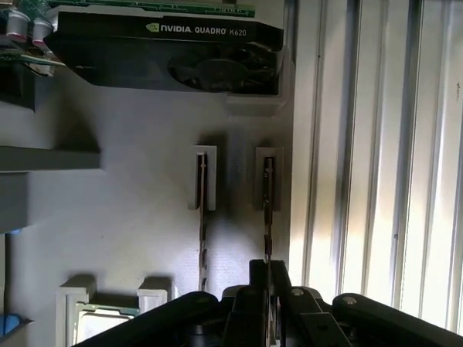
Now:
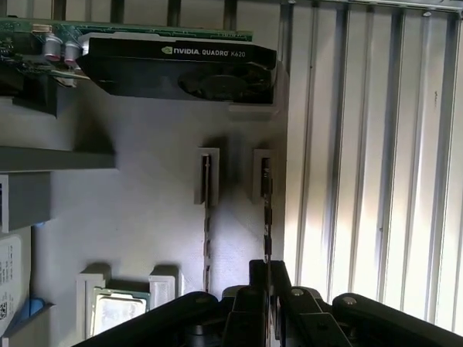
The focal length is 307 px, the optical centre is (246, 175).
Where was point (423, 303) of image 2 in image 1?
[444, 315]
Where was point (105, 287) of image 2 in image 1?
[89, 302]
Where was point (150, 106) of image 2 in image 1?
[139, 99]
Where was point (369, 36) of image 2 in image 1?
[383, 22]
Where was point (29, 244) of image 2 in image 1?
[3, 254]
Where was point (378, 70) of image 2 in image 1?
[394, 60]
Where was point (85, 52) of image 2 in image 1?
[55, 31]
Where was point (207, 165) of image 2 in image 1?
[203, 166]
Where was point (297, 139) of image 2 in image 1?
[304, 136]
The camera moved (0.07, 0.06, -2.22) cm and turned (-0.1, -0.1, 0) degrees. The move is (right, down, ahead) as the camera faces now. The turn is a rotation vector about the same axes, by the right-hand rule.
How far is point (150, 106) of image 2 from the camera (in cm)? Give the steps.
Same point in image 1: (139, 99)
Lens distortion: small
With the camera's turn undone = (139, 99) rotated by (0.1, 0.1, 0) degrees = (140, 98)
Parallax in x = 140 − 150 = -10 px
Pixels from centre = 140 − 246 = -106 px
Depth = (focal length × move right − pixels from centre × move ahead) / parallax = (307 × 0.07 − (-106) × (-2.22)) / (-10) = (21.49 − 235.32) / (-10) = -213.83 / (-10) = 21.4 cm
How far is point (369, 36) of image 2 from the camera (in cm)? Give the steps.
Same point in image 1: (383, 22)
Lens distortion: small
With the camera's turn undone = (383, 22) rotated by (0.1, 0.1, 0) degrees = (384, 21)
Parallax in x = 384 − 369 = 15 px
Pixels from centre = 384 − 246 = 138 px
Depth = (focal length × move right − pixels from centre × move ahead) / parallax = (307 × 0.07 − 138 × (-2.22)) / 15 = (21.49 − (-306.36)) / 15 = 327.85 / 15 = 21.9 cm
